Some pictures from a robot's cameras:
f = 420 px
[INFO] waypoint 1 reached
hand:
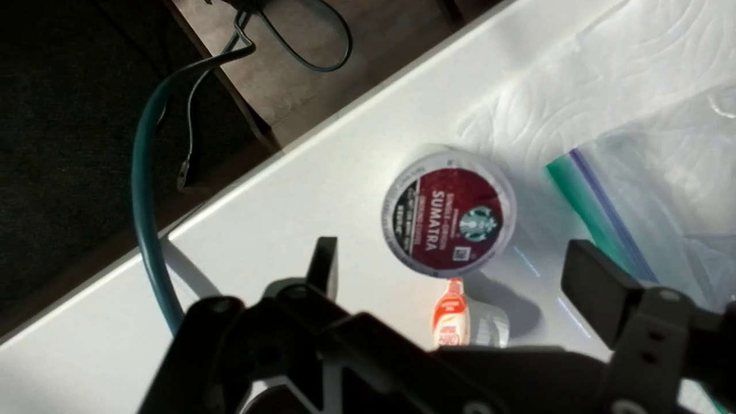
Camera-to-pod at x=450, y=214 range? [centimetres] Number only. 16
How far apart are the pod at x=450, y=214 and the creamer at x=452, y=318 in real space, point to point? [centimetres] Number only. 7
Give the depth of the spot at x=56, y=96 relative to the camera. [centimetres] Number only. 102
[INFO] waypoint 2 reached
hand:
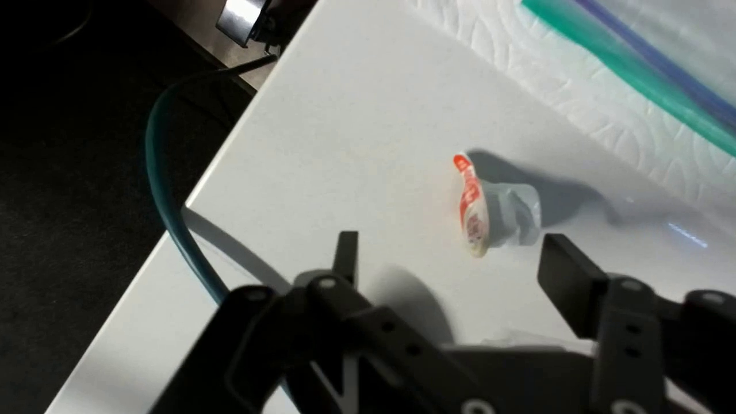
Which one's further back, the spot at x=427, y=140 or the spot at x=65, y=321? spot at x=65, y=321
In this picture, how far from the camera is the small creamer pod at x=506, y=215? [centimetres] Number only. 17
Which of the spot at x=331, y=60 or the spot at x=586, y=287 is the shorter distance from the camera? spot at x=586, y=287
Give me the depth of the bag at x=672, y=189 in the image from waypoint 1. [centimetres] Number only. 20
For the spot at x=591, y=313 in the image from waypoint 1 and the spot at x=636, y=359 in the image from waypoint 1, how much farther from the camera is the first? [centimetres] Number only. 6
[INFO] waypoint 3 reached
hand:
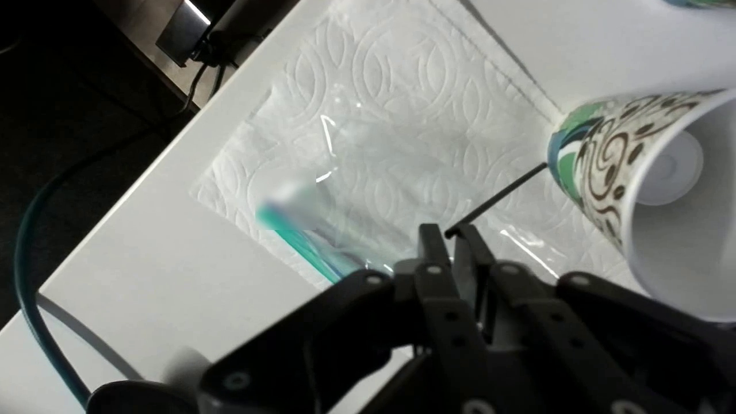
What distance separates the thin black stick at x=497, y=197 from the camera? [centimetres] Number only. 26
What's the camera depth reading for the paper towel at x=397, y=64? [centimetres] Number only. 24
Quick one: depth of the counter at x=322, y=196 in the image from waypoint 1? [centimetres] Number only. 20
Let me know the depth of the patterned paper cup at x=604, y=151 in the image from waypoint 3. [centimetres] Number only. 18
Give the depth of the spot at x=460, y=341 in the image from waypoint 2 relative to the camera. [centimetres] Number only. 22
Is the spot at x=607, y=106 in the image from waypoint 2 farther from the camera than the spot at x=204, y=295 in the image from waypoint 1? No.
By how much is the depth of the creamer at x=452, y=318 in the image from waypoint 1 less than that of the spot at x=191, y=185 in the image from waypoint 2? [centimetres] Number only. 97
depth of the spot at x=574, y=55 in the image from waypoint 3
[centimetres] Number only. 23
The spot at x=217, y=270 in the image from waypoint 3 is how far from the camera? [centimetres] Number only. 29
